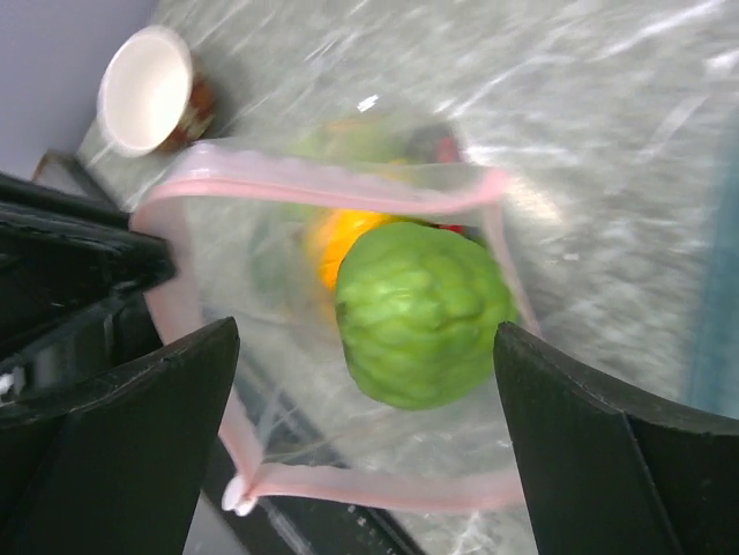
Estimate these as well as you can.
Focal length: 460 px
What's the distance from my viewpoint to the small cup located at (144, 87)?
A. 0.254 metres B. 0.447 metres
B

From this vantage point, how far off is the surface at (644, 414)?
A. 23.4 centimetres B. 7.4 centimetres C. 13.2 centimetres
B

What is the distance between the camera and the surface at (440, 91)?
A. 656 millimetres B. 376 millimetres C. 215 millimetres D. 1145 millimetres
B

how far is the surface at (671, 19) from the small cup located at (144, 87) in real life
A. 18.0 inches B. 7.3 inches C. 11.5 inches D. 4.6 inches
A

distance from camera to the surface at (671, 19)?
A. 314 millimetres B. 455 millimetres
A

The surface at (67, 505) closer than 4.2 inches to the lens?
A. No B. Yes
B

